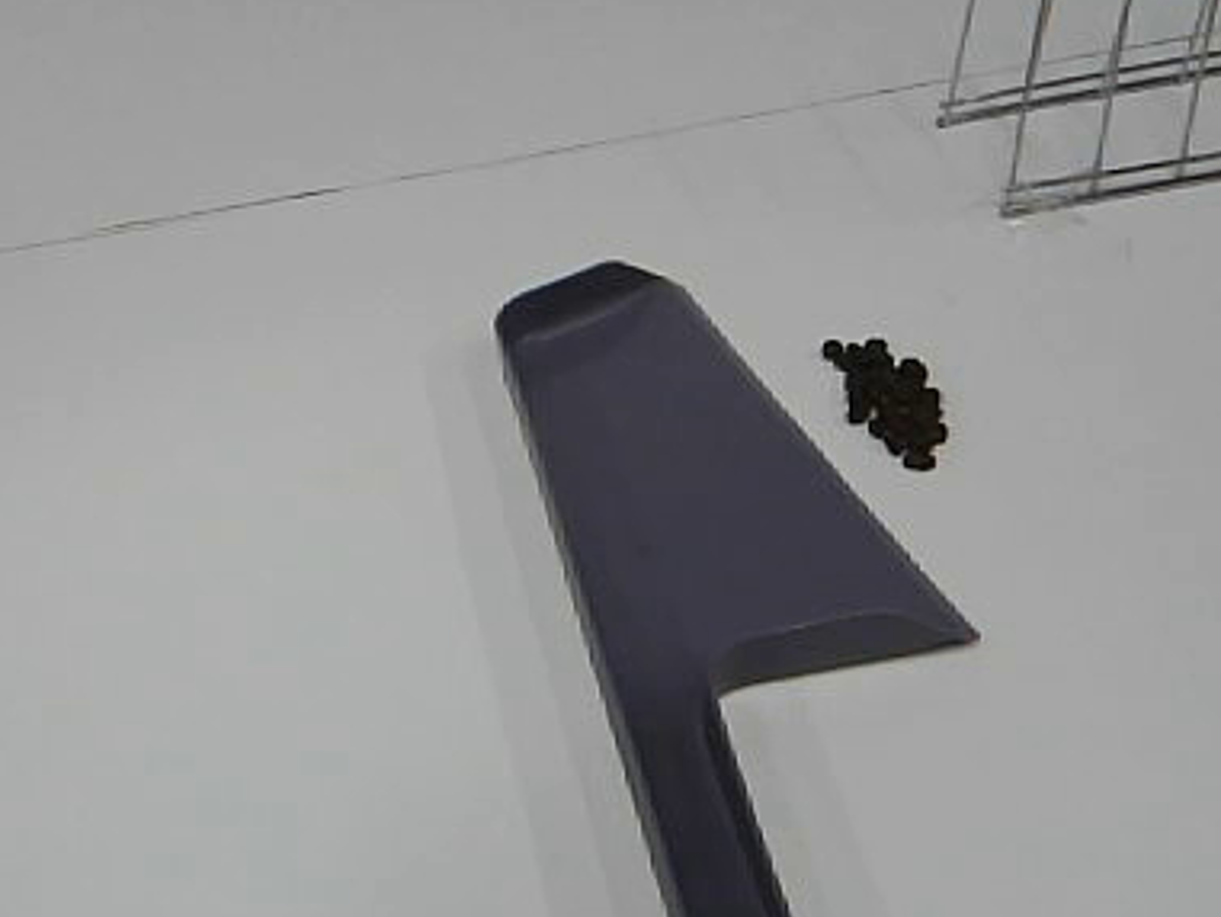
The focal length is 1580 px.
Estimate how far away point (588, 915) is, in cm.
43.0
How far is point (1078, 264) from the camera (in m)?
0.605
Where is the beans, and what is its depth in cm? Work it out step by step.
Position in the image: (892, 395)
Opposite edges: (846, 418), (930, 386)
Apparent span = sqrt((930 - 846)^2 + (418 - 386)^2) = 90 px
Real span: about 3.2 cm
Distance from the camera = focal length * real span / apparent span = 1580 * 3.2 / 90 = 56.2 cm
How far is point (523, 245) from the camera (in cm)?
64.4
